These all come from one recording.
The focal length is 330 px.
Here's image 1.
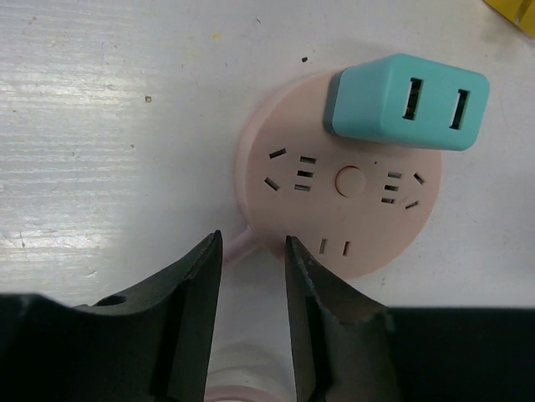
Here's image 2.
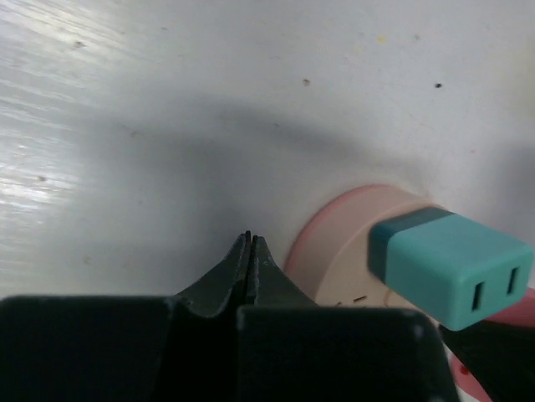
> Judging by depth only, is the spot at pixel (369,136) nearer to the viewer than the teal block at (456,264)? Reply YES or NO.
NO
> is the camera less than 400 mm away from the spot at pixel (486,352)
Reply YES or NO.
YES
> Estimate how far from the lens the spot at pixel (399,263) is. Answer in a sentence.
The distance from the camera to the spot at pixel (399,263) comes out to 133 mm.
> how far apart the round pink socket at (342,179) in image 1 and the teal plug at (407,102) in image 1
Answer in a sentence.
The estimated distance from the teal plug at (407,102) in image 1 to the round pink socket at (342,179) in image 1 is 53 mm.
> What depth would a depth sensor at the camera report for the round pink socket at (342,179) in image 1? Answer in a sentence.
By my estimate, the round pink socket at (342,179) in image 1 is 150 mm from the camera.
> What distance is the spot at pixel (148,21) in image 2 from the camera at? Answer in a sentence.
The photo places the spot at pixel (148,21) in image 2 at a depth of 115 mm.
